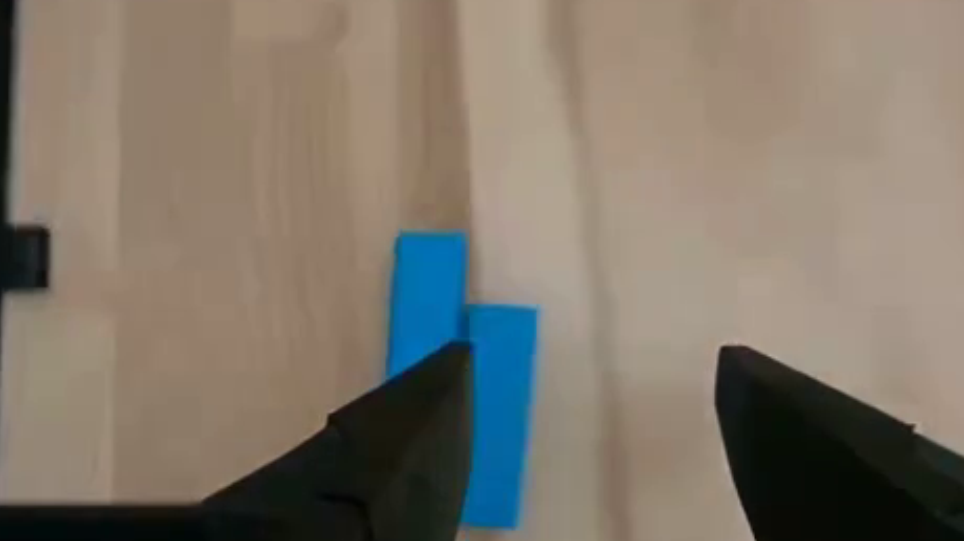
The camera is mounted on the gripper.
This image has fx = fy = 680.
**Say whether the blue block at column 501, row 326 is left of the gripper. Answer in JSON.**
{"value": true}

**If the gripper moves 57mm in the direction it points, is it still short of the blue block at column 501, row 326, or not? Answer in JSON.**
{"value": true}

